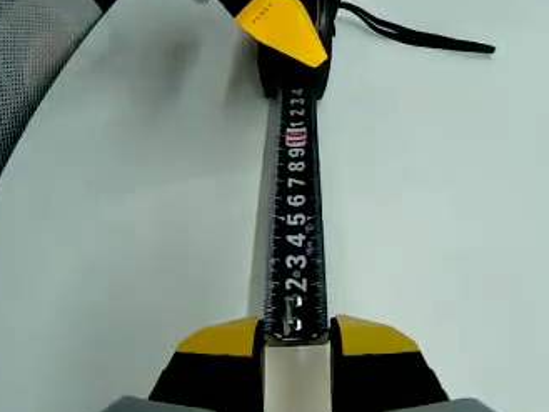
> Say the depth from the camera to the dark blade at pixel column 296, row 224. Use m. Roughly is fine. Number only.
0.15
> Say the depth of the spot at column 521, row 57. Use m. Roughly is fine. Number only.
0.24
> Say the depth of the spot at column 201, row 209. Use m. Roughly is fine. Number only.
0.18
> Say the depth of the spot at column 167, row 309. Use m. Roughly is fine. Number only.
0.15
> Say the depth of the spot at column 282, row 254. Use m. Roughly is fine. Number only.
0.14
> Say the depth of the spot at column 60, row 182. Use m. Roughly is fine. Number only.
0.19
